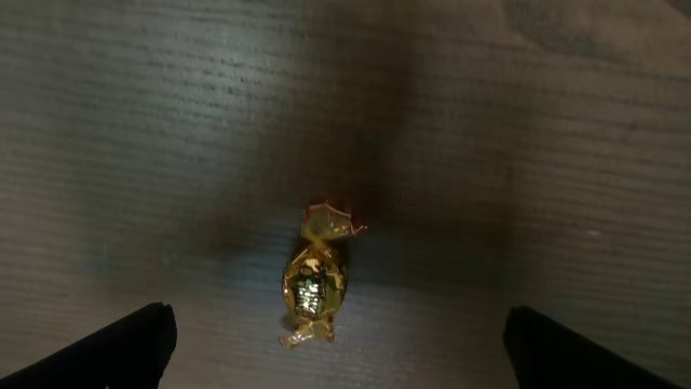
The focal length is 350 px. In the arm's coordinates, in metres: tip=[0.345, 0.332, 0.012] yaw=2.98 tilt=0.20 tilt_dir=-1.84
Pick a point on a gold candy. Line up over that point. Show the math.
Gold candy: pixel (313, 278)
Spot straight below the gripper: (344, 283)
Gap right in the picture ≈ -0.009 m
Gap up in the picture ≈ 0.002 m
Picture right, in the arm's axes = (cos(yaw), sin(yaw)) = (cos(2.98), sin(2.98)) = (-0.987, 0.161)
Picture up, in the arm's axes = (-sin(yaw), cos(yaw)) = (-0.161, -0.987)
Move = gap right × picture right + gap up × picture up = -0.009 × (-0.987, 0.161) + 0.002 × (-0.161, -0.987) = (0.009, -0.003) m
Target = tip + move = (0.345, 0.332) + (0.009, -0.003) = (0.354, 0.329) m
Length of the move = √(0.009² + (-0.003)²) = 0.009 m
Lined up to begin with (within 0.02 m)? 0.009 < 0.02, so yes
